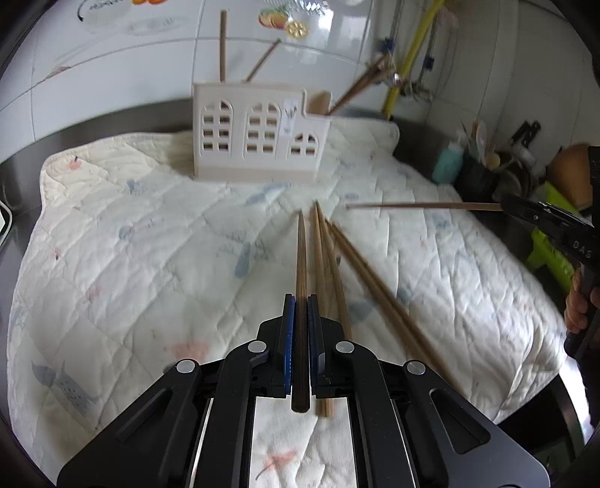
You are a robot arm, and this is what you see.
Question: What is the direct line distance between the spot at pixel (373, 224) and the spot at pixel (290, 355)? Use mm.
Answer: 246 mm

Question: Compared to the spot at pixel (446, 324), how much farther from the lens is the spot at pixel (311, 186)? Use mm.
Answer: 153 mm

Question: what depth is the spot at pixel (350, 220) at
Use mm.
Answer: 291 mm

